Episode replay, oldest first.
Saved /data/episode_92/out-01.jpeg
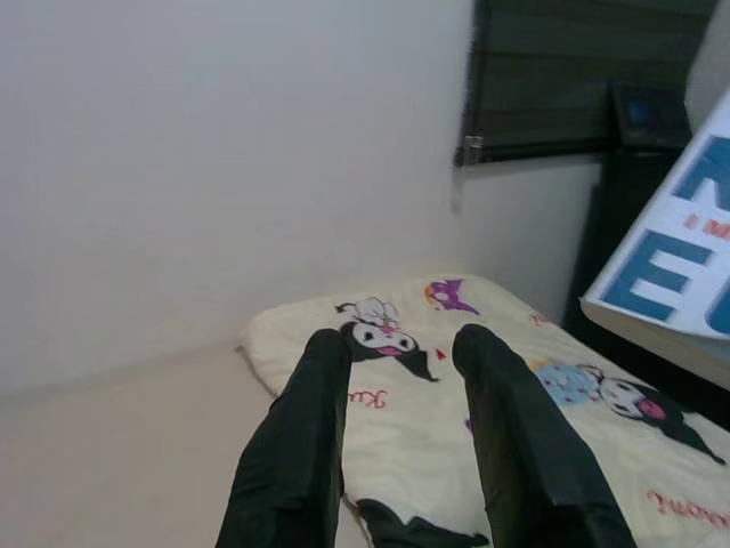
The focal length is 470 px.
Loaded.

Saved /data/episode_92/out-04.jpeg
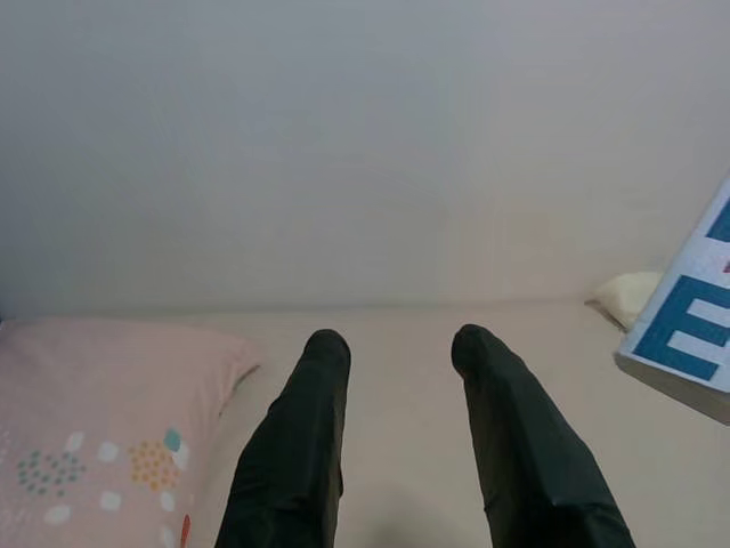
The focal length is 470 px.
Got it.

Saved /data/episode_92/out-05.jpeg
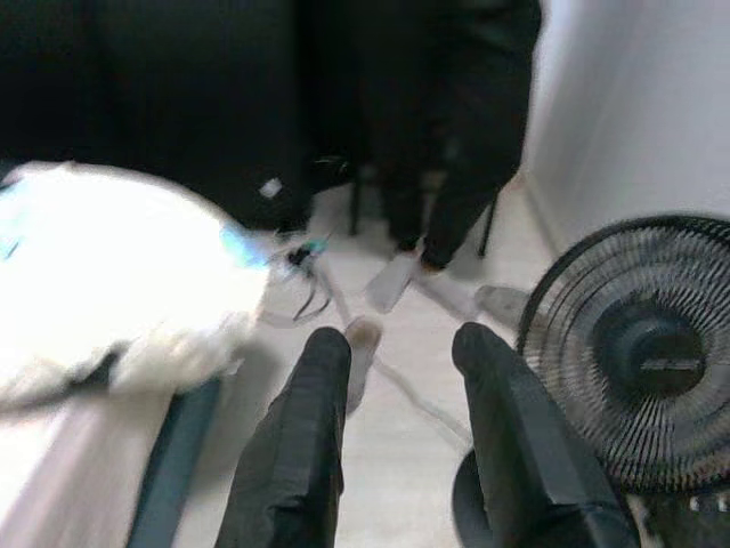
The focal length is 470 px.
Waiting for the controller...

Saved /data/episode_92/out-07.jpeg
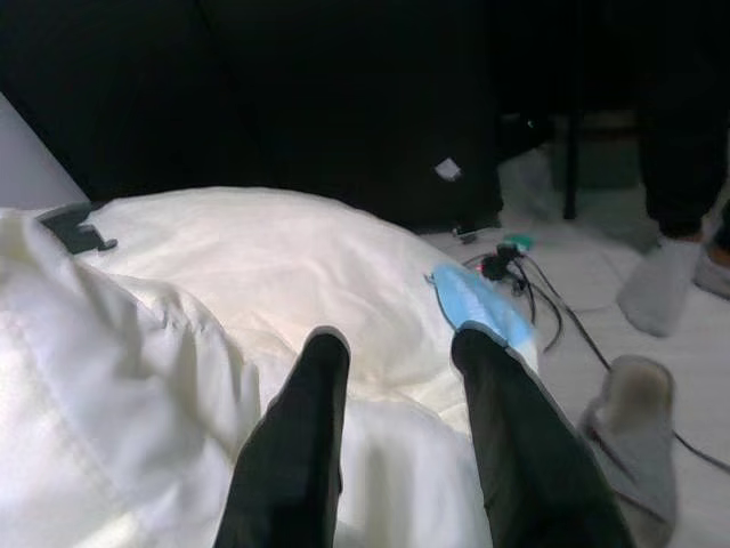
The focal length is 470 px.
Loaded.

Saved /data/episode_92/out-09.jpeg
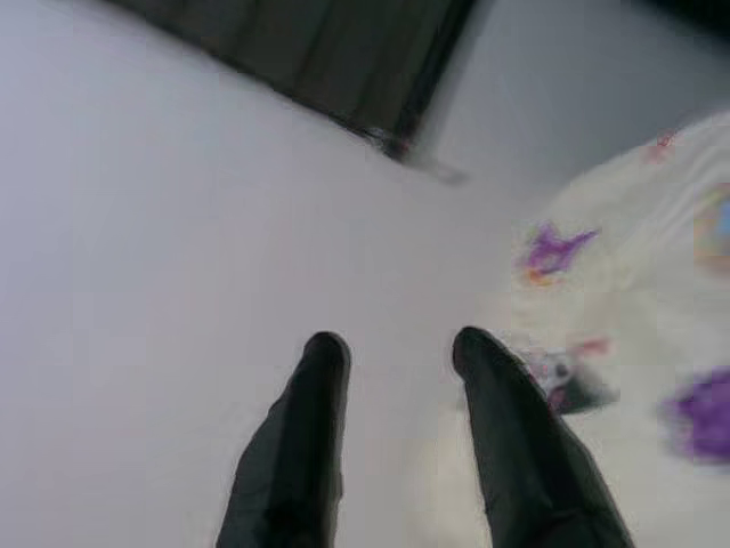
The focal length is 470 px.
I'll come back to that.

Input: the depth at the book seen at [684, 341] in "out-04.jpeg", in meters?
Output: Estimated at 0.176 m.
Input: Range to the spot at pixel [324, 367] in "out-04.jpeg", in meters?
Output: The depth is 0.088 m.
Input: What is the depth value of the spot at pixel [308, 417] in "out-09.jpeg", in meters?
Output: 0.076 m.
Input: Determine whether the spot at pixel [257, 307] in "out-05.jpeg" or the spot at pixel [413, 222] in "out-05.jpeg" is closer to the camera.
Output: It's the spot at pixel [257, 307] in "out-05.jpeg".
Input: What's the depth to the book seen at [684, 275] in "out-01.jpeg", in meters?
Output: Roughly 0.172 m from the viewpoint.
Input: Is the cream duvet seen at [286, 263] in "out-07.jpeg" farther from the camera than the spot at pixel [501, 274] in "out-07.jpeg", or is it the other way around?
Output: the spot at pixel [501, 274] in "out-07.jpeg"
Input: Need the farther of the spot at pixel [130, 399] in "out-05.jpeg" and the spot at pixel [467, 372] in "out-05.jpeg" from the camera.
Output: The spot at pixel [130, 399] in "out-05.jpeg".
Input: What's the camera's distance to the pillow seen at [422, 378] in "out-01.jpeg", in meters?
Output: Looks like 0.819 m.
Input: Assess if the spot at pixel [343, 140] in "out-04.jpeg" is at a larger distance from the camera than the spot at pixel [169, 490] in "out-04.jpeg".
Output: Yes
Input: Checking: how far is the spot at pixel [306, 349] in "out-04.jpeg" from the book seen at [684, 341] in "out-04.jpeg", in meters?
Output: It comes to 0.155 m.
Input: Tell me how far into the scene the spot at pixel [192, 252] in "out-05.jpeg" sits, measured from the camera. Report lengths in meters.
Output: The spot at pixel [192, 252] in "out-05.jpeg" sits about 0.676 m away.
